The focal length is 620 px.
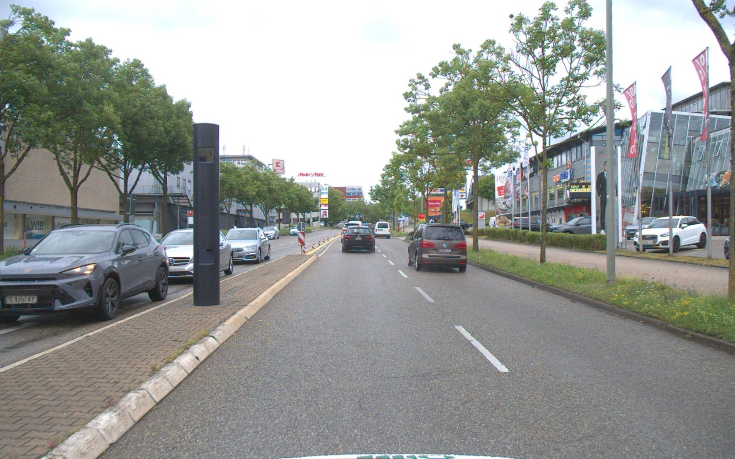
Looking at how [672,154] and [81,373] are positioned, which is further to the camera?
[672,154]

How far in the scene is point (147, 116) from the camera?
33849 mm

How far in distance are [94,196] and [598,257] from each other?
57.8 metres

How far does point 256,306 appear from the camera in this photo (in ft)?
35.6

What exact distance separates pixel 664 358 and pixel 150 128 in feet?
106

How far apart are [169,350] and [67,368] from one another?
112 centimetres

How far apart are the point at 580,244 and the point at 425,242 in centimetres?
1472

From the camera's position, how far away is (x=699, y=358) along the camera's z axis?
7.43 meters

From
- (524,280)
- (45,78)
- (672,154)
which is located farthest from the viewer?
(45,78)

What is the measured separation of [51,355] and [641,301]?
948cm

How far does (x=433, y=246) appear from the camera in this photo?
66.4 feet

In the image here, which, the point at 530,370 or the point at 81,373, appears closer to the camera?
the point at 81,373

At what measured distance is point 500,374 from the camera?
6.55 metres

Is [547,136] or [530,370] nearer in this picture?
[530,370]

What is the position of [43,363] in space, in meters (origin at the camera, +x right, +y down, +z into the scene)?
(-3.32, 1.33, 6.22)

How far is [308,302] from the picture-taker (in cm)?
1229

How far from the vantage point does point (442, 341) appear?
27.2 ft

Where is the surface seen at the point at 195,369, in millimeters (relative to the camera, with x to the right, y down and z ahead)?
(-1841, 1418, 6390)

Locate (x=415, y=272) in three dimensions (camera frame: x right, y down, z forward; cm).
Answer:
(141, 149, 2065)

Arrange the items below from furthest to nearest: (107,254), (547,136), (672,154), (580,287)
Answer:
1. (672,154)
2. (547,136)
3. (580,287)
4. (107,254)

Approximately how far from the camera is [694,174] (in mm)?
51175

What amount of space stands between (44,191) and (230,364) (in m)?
58.3

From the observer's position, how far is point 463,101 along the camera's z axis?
2838 cm
